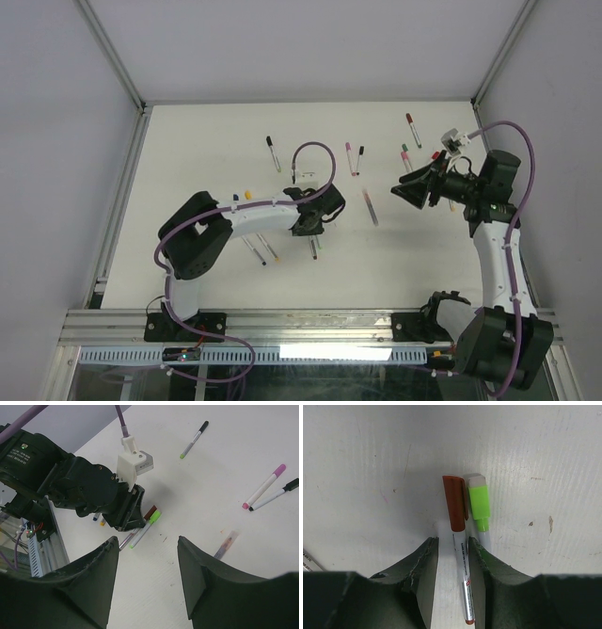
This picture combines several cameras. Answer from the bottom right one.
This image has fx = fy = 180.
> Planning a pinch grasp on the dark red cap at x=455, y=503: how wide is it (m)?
0.014
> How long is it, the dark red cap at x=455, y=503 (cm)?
4.2
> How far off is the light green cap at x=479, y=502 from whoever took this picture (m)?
0.129
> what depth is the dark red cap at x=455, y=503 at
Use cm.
13.1
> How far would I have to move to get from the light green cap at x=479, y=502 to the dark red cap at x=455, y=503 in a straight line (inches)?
0.7
